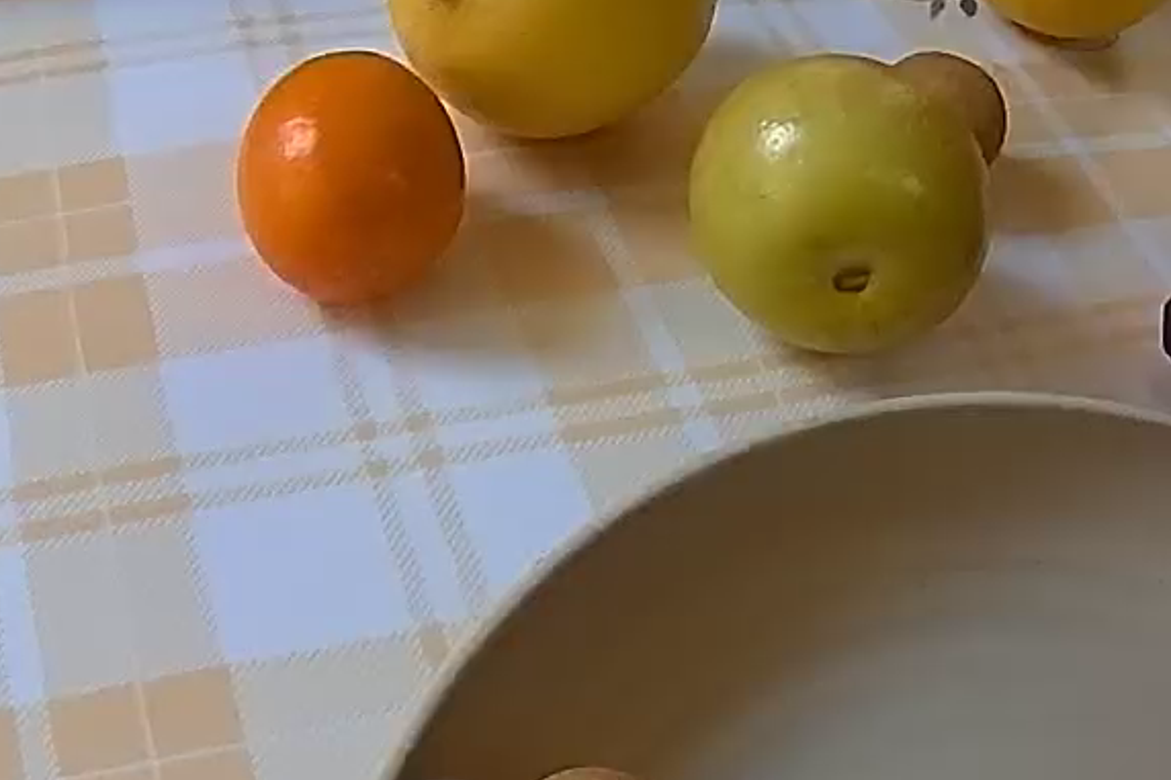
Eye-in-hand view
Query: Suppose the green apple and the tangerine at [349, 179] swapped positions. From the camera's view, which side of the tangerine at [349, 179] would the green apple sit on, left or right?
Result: left
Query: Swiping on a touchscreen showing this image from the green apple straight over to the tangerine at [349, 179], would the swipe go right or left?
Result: left
